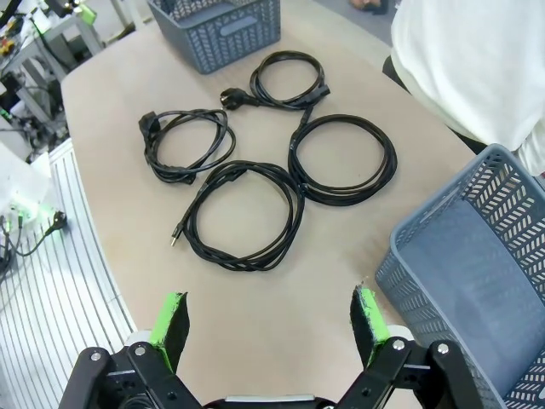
How far is the point at (166, 188) from me, looking through this camera? Measure in cm.

Looks like 47.3 centimeters.

Looking at this photo, is the point at (306, 390) or the point at (180, 232) farther from where the picture was taken?

The point at (180, 232) is further away.

Find the distance between the point at (23, 231) and the camera. Measure in cm.

Maybe 62.3 centimeters.

Determine the distance from the point at (424, 236) to the point at (306, 390). Measure in cm.

Just about 25.9 centimeters.

between the point at (424, 236) and the point at (57, 158) which is further from camera

The farther one is the point at (57, 158).

Is the camera more than 54 centimeters away from the point at (218, 360)?

no

dist the point at (166, 188) to the point at (57, 158)? Measure in cm.

I'd say 53.0 centimeters.

